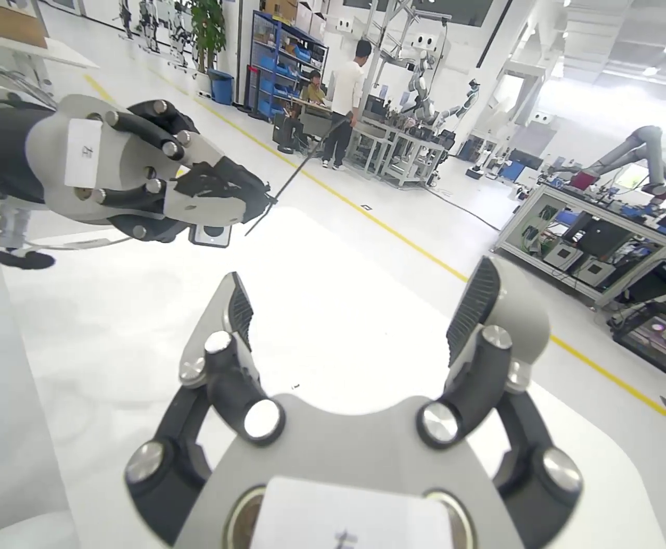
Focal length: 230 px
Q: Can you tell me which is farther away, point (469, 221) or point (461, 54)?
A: Probably point (461, 54).
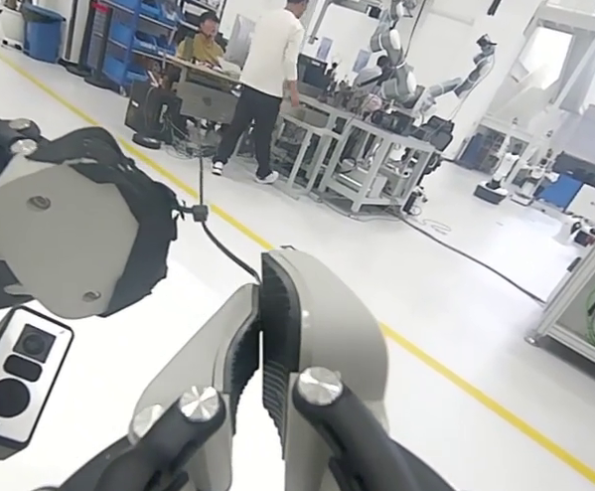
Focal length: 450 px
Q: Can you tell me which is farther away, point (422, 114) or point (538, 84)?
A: Probably point (538, 84).
